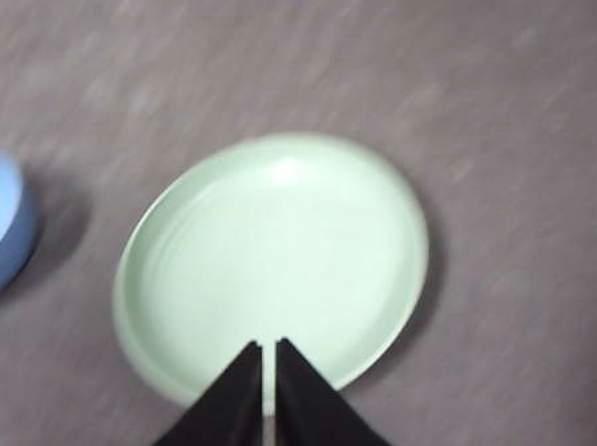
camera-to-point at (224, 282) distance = 401 mm
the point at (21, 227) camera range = 420 mm
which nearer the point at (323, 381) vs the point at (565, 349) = the point at (323, 381)
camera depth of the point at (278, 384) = 104 mm
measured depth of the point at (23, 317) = 428 mm
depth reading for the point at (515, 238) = 370 mm
